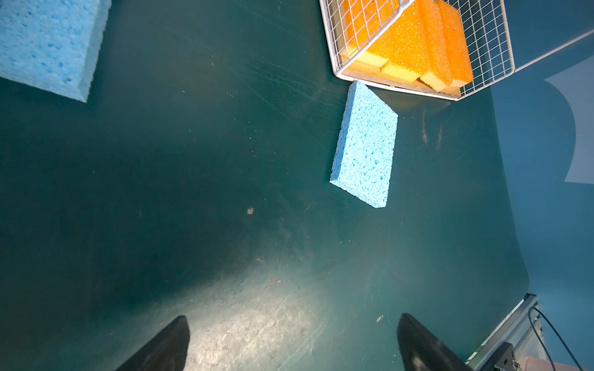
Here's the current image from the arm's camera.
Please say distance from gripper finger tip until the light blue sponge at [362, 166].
around 174 mm

